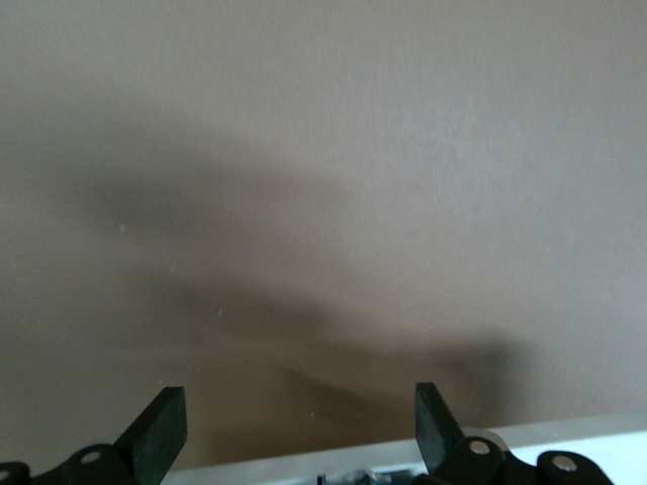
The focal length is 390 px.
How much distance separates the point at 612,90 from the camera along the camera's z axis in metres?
0.188

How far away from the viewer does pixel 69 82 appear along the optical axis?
0.574 ft

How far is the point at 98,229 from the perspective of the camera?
0.627 feet

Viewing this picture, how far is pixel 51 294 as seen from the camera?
197 millimetres

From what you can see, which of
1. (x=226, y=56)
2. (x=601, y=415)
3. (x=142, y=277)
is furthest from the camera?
(x=601, y=415)

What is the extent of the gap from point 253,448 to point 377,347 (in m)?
0.094

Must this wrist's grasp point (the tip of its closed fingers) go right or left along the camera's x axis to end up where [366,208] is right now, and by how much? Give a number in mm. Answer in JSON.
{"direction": "right", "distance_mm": 30}

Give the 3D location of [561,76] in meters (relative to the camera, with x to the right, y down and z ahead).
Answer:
(0.112, -0.082, 0.185)

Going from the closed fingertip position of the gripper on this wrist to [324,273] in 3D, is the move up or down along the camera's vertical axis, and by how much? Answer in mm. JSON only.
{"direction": "up", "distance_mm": 49}

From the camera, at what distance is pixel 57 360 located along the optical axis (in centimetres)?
20.6

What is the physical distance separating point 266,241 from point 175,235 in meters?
0.045

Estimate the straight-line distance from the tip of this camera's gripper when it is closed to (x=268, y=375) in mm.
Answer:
55

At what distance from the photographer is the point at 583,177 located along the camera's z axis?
0.648 feet

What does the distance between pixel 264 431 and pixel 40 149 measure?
0.606ft

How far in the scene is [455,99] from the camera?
185mm

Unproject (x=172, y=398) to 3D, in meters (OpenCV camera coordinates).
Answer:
(-0.055, 0.054, 0.139)

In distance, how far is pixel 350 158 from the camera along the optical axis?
0.621 feet

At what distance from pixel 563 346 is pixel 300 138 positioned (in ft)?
0.605

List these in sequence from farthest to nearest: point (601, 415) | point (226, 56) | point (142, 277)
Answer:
point (601, 415) > point (142, 277) > point (226, 56)

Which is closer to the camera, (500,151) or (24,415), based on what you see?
(500,151)

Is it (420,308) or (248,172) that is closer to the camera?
(248,172)

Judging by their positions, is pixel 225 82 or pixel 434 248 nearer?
pixel 225 82

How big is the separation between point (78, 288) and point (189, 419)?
0.093 metres

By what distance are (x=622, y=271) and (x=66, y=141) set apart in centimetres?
29.0

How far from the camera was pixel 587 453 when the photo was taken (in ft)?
0.627

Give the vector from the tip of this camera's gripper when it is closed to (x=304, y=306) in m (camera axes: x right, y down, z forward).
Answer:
(-0.001, -0.031, 0.042)

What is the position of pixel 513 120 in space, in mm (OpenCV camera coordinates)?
(91, -61, 189)
